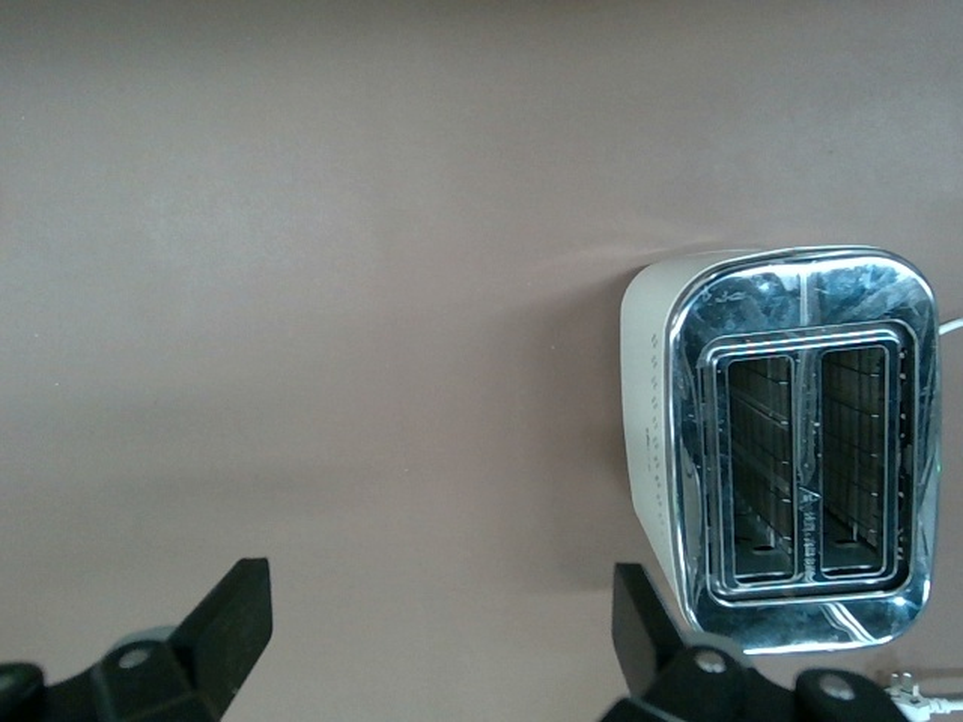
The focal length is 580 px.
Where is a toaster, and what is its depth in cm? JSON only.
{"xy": [780, 369], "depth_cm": 33.8}
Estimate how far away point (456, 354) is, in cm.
51.9
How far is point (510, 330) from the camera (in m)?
0.51
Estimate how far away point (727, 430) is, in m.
0.33
